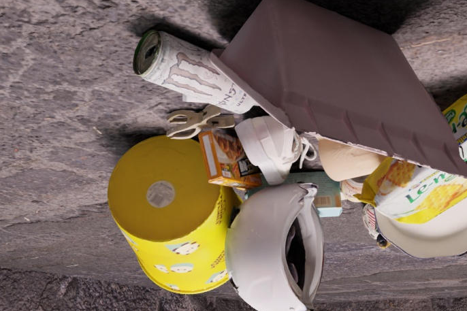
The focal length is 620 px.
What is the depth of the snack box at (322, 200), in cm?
116.4
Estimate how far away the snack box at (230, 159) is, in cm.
96.5
